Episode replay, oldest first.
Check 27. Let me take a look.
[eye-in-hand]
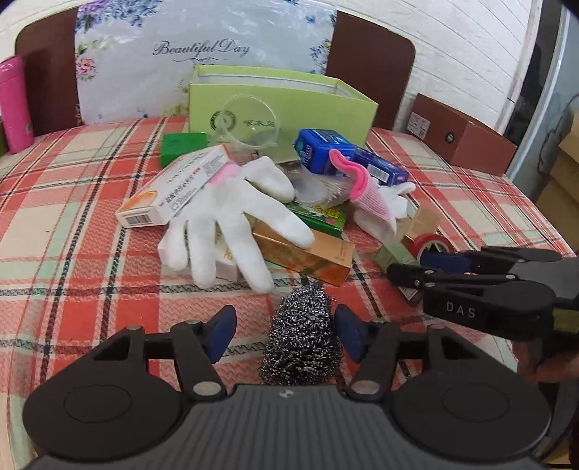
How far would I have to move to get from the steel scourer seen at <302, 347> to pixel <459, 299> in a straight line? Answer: 93 millimeters.
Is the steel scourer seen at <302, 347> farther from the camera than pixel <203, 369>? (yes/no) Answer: Yes.
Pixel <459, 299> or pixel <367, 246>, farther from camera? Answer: Pixel <367, 246>.
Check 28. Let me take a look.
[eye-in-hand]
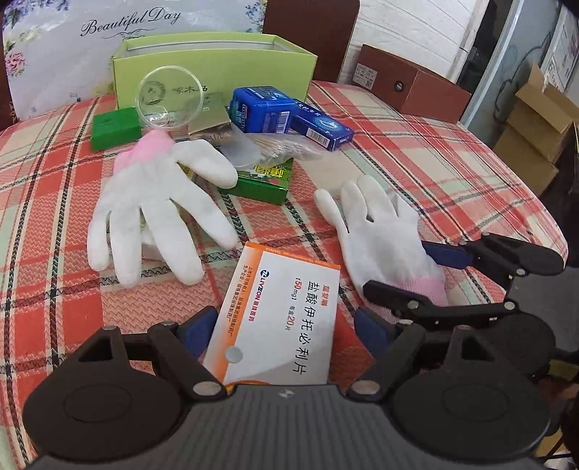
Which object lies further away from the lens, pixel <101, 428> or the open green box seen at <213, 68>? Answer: The open green box seen at <213, 68>.
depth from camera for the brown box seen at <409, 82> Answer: 428 millimeters.
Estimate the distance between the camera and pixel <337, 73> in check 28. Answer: 520 millimeters.
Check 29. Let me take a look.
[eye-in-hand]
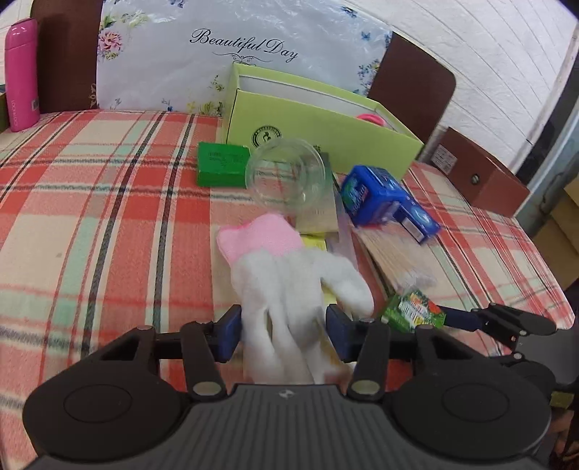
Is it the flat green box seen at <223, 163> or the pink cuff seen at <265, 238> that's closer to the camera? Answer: The pink cuff.
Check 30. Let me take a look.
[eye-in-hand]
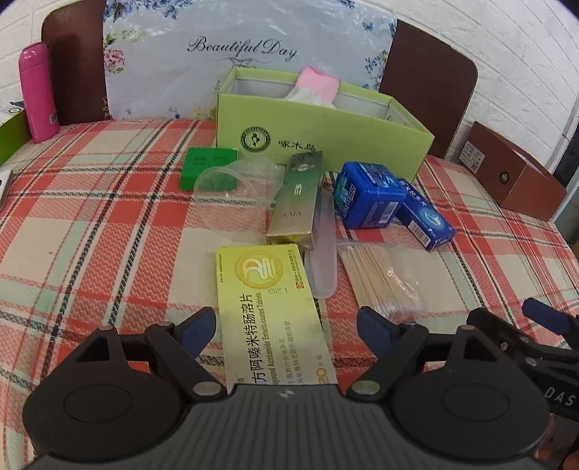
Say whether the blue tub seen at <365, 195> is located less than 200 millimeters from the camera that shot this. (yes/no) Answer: No.
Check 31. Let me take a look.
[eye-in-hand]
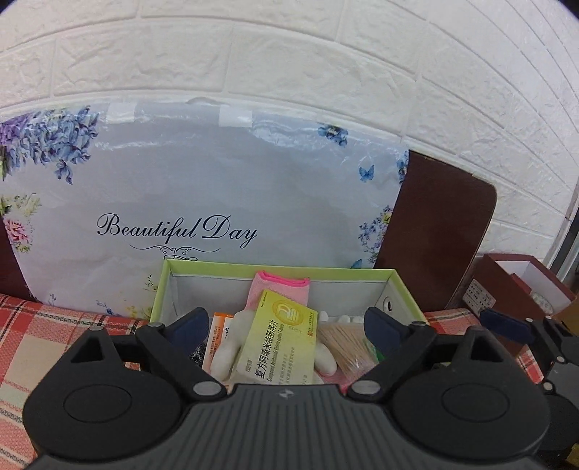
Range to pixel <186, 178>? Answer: 229 millimeters.
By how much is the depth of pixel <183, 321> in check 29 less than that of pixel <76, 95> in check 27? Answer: 160 millimeters.
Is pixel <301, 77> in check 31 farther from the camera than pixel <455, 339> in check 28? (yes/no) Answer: Yes.
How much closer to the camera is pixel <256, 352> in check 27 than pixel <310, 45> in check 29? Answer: 186 millimeters.
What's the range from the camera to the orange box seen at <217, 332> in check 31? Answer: 256 millimeters.
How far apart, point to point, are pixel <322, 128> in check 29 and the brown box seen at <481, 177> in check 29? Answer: 402 millimeters.
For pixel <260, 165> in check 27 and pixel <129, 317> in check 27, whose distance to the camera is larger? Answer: Pixel <260, 165> in check 27.
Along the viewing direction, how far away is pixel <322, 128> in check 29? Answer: 304 millimeters.
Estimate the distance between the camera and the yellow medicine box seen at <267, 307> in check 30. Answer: 175 millimeters.
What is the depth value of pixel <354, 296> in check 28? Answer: 188 millimeters.
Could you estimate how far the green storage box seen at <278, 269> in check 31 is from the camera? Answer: 291 millimeters.
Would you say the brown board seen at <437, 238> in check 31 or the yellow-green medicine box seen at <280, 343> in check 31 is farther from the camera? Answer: The brown board.
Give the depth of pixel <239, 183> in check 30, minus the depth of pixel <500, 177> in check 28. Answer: -176 millimeters.
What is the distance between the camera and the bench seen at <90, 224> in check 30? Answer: 214 millimeters.
